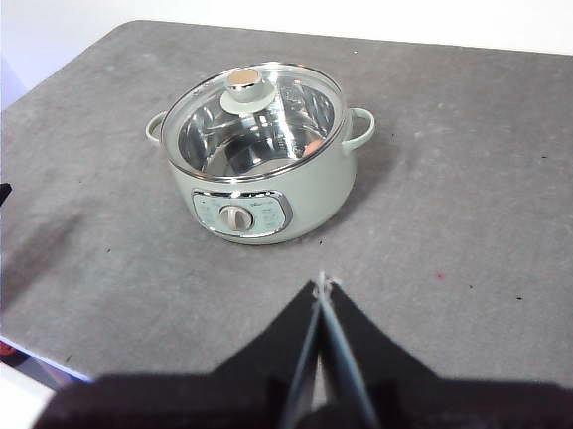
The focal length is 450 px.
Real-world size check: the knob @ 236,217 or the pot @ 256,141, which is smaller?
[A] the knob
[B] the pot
[A] the knob
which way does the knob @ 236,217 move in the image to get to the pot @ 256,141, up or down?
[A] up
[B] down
[A] up
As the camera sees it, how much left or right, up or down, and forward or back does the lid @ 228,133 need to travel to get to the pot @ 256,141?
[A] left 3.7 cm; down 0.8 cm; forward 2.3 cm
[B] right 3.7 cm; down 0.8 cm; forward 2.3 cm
[B] right 3.7 cm; down 0.8 cm; forward 2.3 cm
